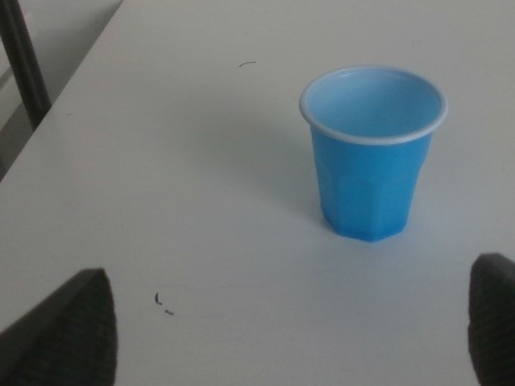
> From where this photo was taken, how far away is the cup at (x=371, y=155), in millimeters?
approx. 282 mm
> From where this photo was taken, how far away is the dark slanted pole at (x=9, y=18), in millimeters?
approx. 425 mm
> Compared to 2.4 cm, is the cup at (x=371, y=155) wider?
yes
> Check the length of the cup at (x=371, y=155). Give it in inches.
approx. 3.7 in
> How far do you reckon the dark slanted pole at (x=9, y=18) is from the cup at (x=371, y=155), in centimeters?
approx. 29.6 cm
